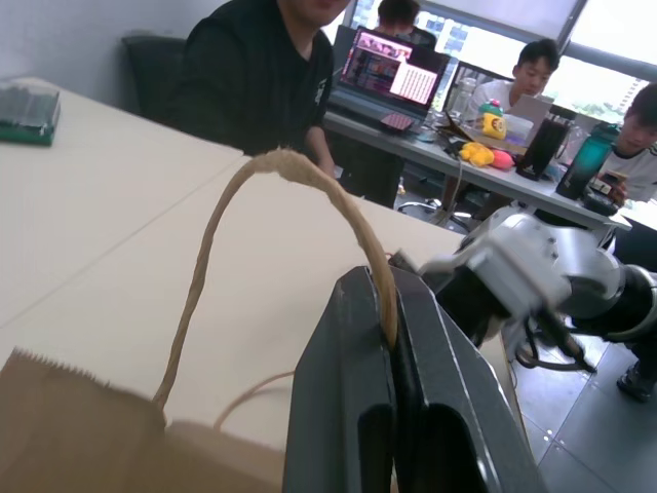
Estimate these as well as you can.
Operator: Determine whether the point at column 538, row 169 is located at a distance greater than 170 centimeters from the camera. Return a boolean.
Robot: false
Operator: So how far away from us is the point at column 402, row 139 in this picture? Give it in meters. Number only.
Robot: 1.063
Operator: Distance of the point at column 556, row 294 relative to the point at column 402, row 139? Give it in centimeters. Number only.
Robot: 90.4
